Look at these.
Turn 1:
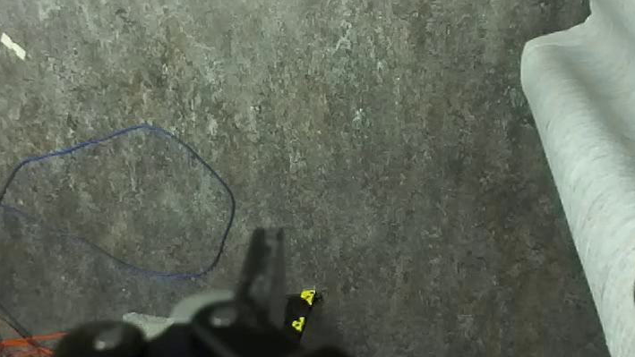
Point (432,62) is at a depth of one hundred forty-three centimetres.
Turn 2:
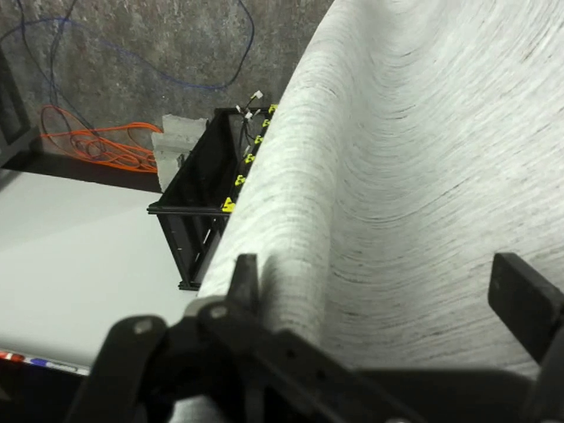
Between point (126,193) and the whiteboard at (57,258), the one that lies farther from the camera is point (126,193).
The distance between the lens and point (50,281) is one hundred fifty centimetres.
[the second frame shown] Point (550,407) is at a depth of seven centimetres.
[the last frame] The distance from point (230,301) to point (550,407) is eight centimetres.
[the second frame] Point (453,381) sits nine centimetres from the camera.
